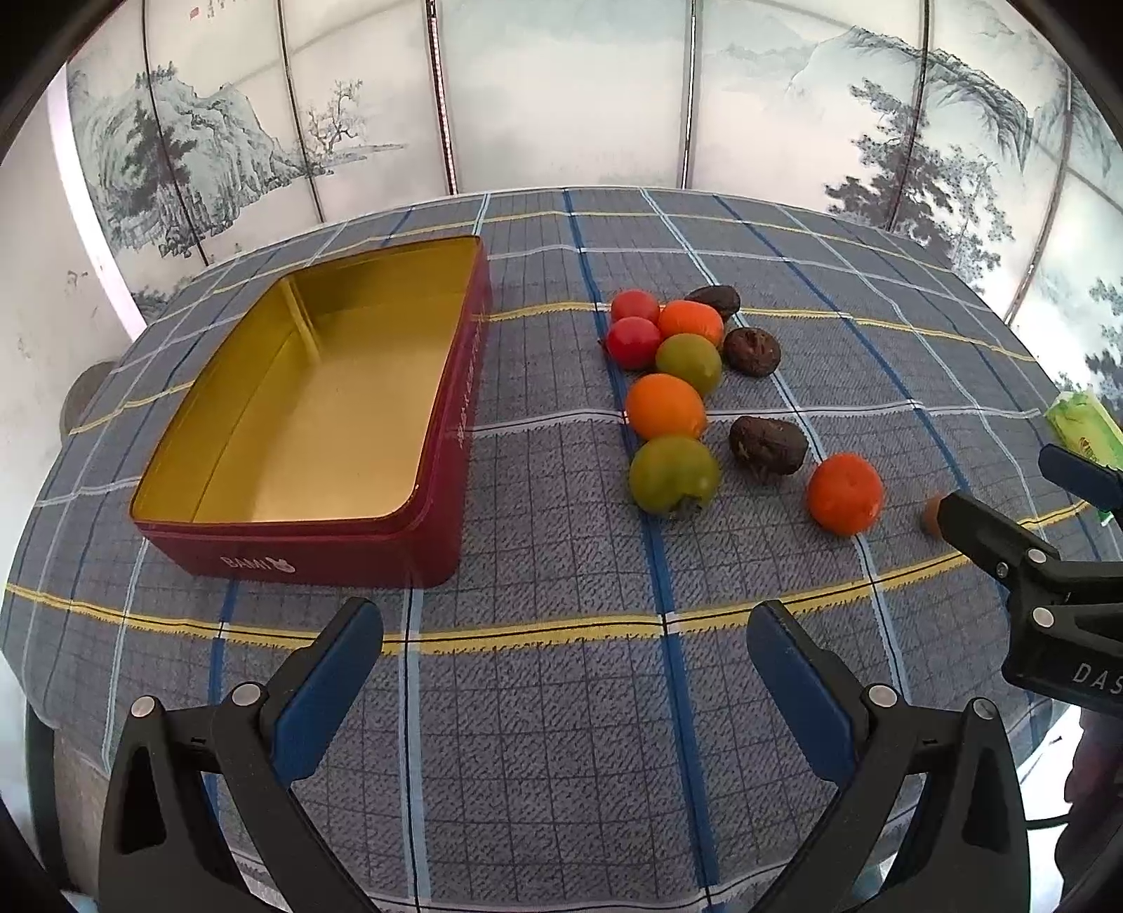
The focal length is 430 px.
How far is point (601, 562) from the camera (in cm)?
17.0
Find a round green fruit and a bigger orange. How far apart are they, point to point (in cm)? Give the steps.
Round green fruit: pixel (688, 356), depth: about 20.7 cm
Bigger orange: pixel (660, 404), depth: about 18.8 cm
Offset across the image: about 3.5 cm
Depth offset = 20.7 - 18.8 = 1.9 cm
Distance = sqrt(offset across the image^2 + depth offset^2) = sqrt(3.5^2 + 1.9^2) = 4.0 cm
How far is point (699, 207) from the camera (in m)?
0.443
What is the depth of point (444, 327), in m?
0.275
